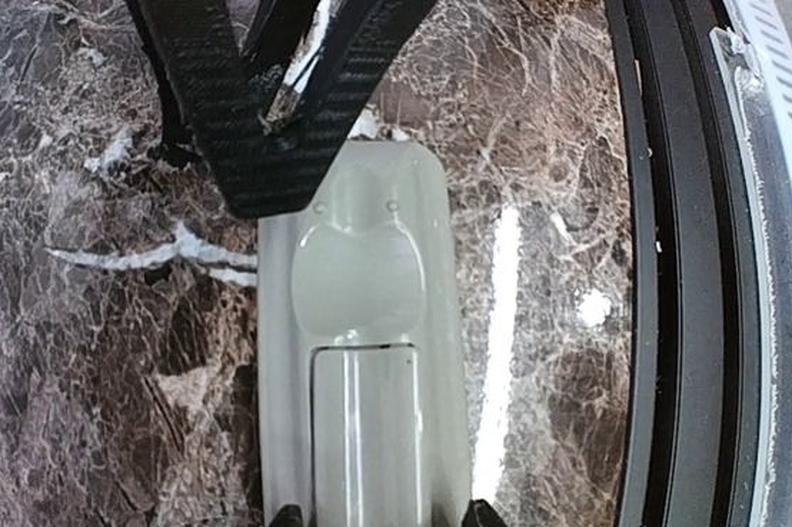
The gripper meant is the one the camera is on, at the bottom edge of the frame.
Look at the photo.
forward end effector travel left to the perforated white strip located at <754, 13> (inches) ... 6.4
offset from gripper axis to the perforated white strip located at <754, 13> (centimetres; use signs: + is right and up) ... +20.1, +13.6
